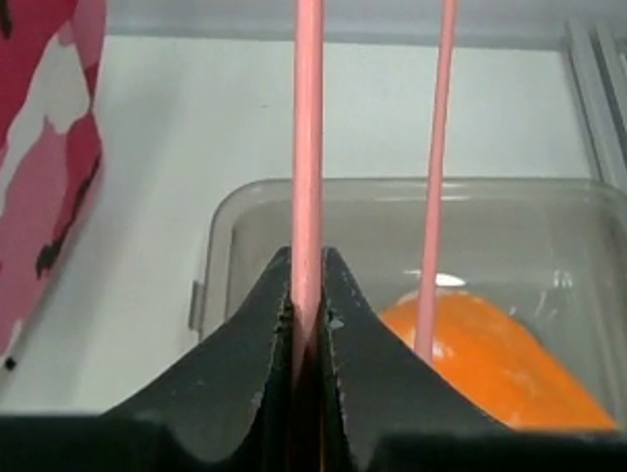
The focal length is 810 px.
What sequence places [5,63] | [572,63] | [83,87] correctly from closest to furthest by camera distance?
[5,63]
[83,87]
[572,63]

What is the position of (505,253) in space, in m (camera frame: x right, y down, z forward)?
(0.152, 0.013, 0.645)

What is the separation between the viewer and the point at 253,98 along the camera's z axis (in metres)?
0.76

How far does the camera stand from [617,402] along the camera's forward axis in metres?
0.59

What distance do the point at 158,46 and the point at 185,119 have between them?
0.333ft

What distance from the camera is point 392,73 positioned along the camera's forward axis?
2.543 ft

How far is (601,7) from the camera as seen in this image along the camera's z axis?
2.548 ft

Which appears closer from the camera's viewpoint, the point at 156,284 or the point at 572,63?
the point at 156,284

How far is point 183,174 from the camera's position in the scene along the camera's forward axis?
708 millimetres

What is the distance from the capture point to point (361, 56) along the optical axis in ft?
2.58

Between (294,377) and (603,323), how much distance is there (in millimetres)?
573

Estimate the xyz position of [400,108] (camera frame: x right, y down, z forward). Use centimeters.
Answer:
(8.1, -11.9, 75.0)

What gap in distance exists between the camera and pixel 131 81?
2.520 ft

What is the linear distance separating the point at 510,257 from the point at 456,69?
0.22 metres

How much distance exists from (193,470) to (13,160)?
49.2 centimetres

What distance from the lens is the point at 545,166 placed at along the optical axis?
28.03 inches

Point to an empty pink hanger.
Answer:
(309,17)

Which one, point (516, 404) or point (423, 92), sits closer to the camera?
point (516, 404)
